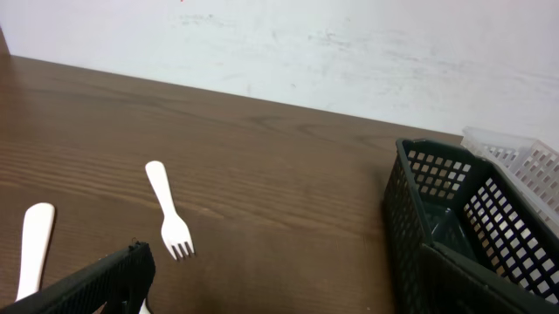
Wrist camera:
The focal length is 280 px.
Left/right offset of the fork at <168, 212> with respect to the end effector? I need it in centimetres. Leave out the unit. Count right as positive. -12.2
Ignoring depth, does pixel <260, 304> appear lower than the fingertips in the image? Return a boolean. true
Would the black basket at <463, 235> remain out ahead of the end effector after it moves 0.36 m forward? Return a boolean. false
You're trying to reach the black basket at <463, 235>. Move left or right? right
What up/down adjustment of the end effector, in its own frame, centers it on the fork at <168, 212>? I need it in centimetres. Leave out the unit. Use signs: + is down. 11.5
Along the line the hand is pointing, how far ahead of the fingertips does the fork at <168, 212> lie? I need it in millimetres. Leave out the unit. 177
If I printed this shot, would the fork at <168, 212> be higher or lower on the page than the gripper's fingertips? higher
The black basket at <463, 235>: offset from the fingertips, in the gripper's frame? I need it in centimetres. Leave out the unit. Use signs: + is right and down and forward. [22.4, 16.8, 19.9]
